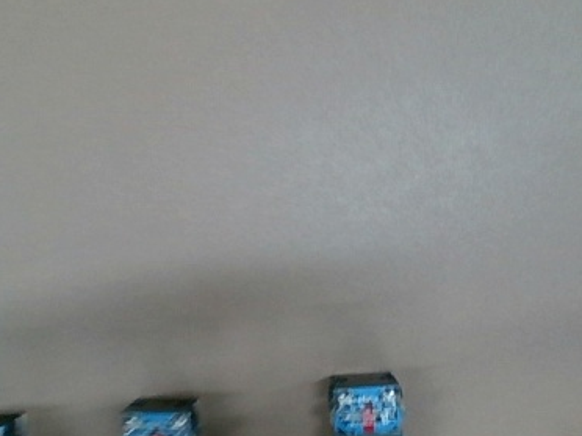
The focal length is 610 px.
1. Looking at this photo, what's the depth of the surface at [366, 10] (m)?
0.320 m
2. Looking at this photo, what's the depth of the surface at [258, 22] (m)?
0.321 m
3. Looking at this photo, what's the depth of the surface at [348, 353] (m)?
0.321 m
4. Looking at this photo, what's the depth of the surface at [19, 366] (m)?
0.324 m
5. Looking at this photo, what's the depth of the surface at [124, 389] (m)?
0.323 m
6. Looking at this photo, what's the depth of the surface at [8, 196] (m)?
0.324 m
7. How far does the camera sit from the surface at [165, 394] (m)?
0.323 m
8. How far apart, point to point, are the surface at [165, 394] and the surface at [348, 353] (m)?
0.102 m
